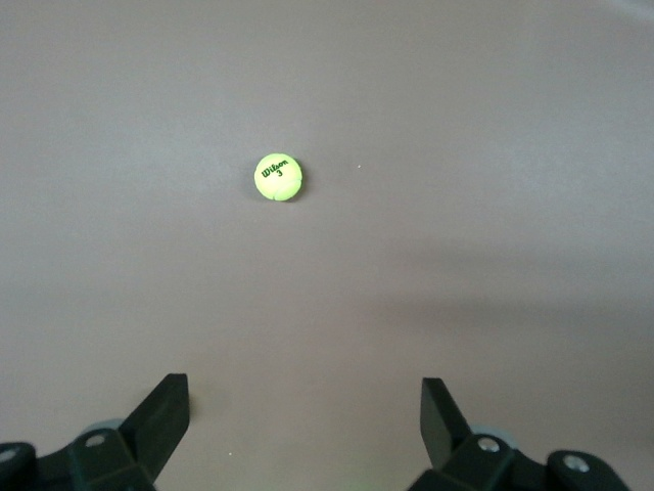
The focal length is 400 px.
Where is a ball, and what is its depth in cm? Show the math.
Position in the image: (277, 178)
Endpoints: (253, 176), (302, 176)
Size in the image = 302 - 253 = 49 px
Actual size ≈ 7.0 cm
Distance from the camera = focal length * actual size / size in the image = 400 * 7.0 / 49 = 57.1 cm
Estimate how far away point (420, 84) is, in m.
0.59
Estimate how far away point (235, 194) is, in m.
0.62
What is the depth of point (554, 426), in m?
0.66
